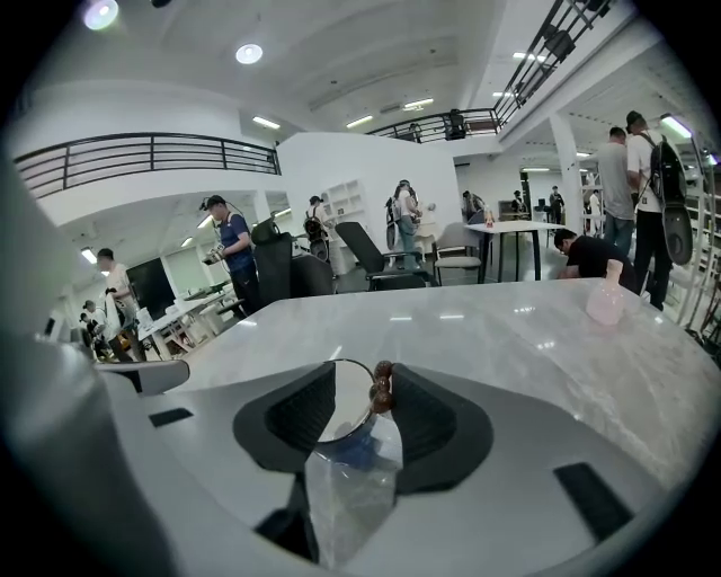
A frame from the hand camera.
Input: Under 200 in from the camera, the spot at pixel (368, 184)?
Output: yes
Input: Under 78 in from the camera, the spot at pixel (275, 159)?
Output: no
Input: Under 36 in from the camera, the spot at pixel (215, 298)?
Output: no
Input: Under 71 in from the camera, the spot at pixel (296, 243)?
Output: no
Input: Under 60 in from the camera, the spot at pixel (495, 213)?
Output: no
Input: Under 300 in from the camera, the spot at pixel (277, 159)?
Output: yes
